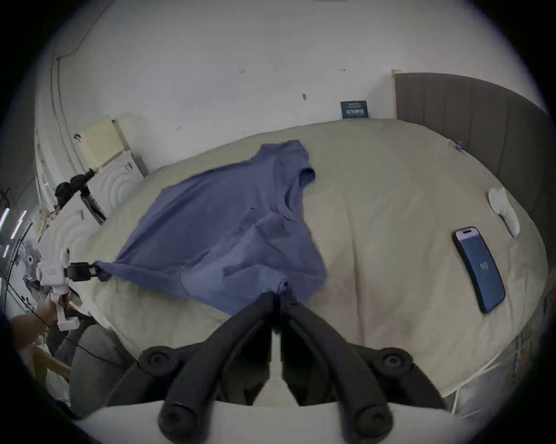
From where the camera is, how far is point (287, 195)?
0.336 meters

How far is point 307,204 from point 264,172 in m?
0.183

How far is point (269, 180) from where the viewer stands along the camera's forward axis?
1.293 ft

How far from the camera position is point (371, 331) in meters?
0.134

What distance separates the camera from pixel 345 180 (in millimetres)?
340

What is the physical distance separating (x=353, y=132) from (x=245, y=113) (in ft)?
2.429

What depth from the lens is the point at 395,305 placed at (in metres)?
0.144

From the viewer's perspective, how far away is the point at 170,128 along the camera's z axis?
1.022 m

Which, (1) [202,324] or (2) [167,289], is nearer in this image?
(1) [202,324]

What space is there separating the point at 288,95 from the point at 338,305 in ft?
3.656

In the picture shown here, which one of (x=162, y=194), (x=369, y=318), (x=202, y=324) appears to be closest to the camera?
(x=369, y=318)

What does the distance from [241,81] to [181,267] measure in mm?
1118

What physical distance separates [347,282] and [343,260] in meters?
0.034

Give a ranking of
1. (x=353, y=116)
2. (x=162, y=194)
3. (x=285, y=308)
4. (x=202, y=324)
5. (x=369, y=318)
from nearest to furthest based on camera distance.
(x=285, y=308)
(x=369, y=318)
(x=202, y=324)
(x=162, y=194)
(x=353, y=116)

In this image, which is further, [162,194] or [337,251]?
[162,194]

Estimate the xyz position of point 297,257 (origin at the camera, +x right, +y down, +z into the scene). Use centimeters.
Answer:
(2.5, 4.5, 20.8)

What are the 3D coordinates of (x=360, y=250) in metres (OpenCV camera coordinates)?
(0.116, 0.040, 0.211)

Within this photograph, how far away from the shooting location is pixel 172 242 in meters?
0.321

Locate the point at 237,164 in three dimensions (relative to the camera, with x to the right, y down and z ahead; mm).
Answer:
(-138, -198, 533)

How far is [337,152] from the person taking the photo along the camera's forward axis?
0.450 meters

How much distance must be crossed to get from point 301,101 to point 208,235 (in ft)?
3.282

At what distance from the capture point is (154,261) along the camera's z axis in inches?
11.28

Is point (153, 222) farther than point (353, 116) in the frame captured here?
No
